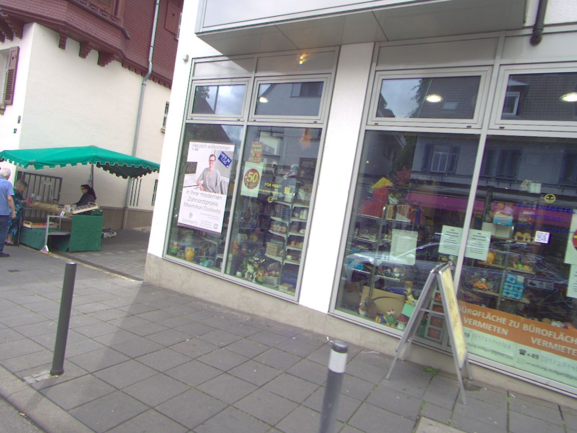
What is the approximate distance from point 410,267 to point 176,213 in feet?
16.7

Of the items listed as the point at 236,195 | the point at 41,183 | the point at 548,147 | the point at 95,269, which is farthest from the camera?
the point at 41,183

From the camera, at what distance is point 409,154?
4160 millimetres

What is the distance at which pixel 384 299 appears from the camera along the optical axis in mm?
8088

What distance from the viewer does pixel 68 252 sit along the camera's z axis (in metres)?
8.67

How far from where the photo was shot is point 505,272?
699cm

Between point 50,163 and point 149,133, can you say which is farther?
point 149,133

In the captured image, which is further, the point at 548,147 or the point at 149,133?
the point at 149,133

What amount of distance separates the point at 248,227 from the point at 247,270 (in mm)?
11228

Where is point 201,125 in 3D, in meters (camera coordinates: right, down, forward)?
(-1.46, -1.46, 6.00)

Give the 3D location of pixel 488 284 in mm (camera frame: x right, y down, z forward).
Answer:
(4001, 1311, 7058)

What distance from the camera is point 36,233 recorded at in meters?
8.39

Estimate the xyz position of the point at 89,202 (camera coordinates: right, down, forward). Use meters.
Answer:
(-5.18, -0.35, 9.29)

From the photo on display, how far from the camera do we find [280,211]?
24671 millimetres

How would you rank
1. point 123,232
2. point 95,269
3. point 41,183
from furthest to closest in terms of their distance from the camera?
point 123,232 > point 41,183 > point 95,269

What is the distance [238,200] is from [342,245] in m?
1.83

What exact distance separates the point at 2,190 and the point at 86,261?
6.71 ft

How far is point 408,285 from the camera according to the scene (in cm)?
789

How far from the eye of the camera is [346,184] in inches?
180

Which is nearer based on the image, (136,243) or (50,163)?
(50,163)

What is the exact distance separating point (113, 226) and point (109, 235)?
111 centimetres

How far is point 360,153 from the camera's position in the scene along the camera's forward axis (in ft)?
14.6

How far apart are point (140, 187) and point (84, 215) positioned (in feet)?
13.0
